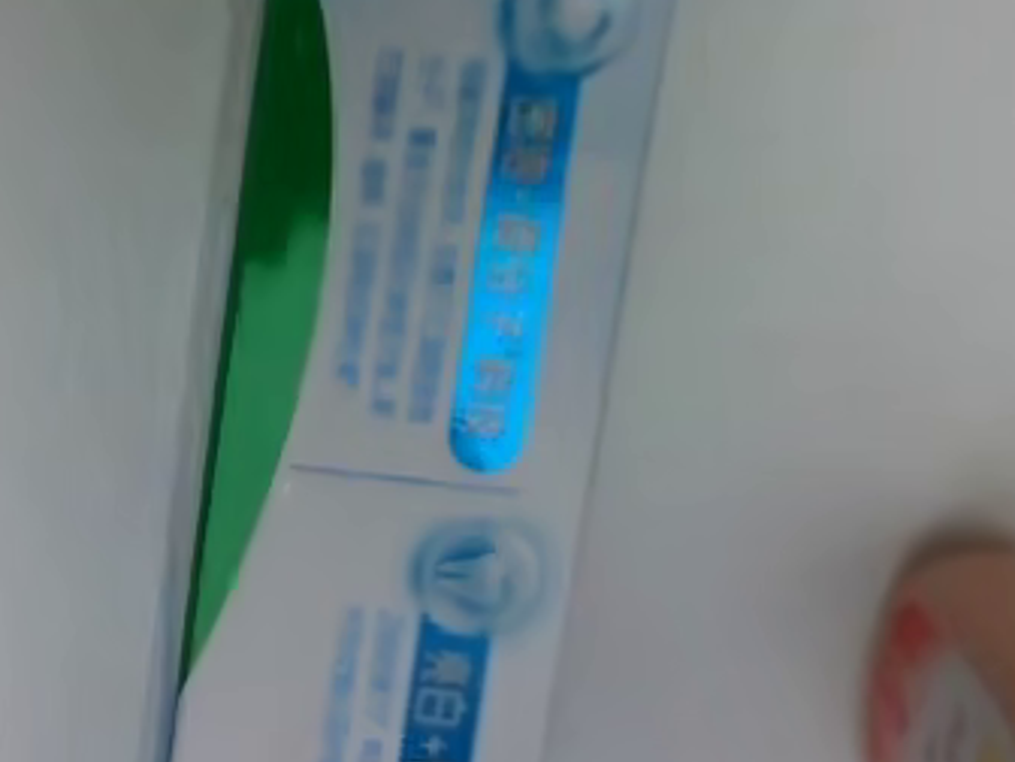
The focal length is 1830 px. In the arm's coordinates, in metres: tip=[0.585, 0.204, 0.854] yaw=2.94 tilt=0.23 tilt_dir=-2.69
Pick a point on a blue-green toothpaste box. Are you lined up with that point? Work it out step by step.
Blue-green toothpaste box: at (463, 213)
Spot straight below the gripper: (331, 228)
Error right in the picture ≈ 0.016 m
Error up in the picture ≈ 0.001 m
Picture right, in the arm's axes = (cos(yaw), sin(yaw)) = (cos(2.94), sin(2.94)) = (-0.980, 0.200)
Picture up, in the arm's axes = (-sin(yaw), cos(yaw)) = (-0.200, -0.980)
Move = error right × picture right + error up × picture up = 0.016 × (-0.980, 0.200) + 0.001 × (-0.200, -0.980) = (-0.016, 0.002) m
Target = tip + move = (0.585, 0.204) + (-0.016, 0.002) = (0.569, 0.206) m
Distance to move = √((-0.016)² + 0.002²) = 0.016 m
Lined up (within 0.02 m)? 0.016 < 0.02, so yes
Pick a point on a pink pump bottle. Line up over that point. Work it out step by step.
Pink pump bottle: at (962, 700)
Spot straight below the gripper: (331, 228)
Error right in the picture ≈ 0.084 m
Error up in the picture ≈ -0.074 m
Picture right, in the arm's axes = (cos(yaw), sin(yaw)) = (cos(2.94), sin(2.94)) = (-0.980, 0.200)
Picture up, in the arm's axes = (-sin(yaw), cos(yaw)) = (-0.200, -0.980)
Move = error right × picture right + error up × picture up = 0.084 × (-0.980, 0.200) + (-0.074) × (-0.200, -0.980) = (-0.068, 0.089) m
Target = tip + move = (0.585, 0.204) + (-0.068, 0.089) = (0.517, 0.293) m
Distance to move = √((-0.068)² + 0.089²) = 0.112 m
Lined up already (within 0.02 m)? 0.112 ≥ 0.02, so no
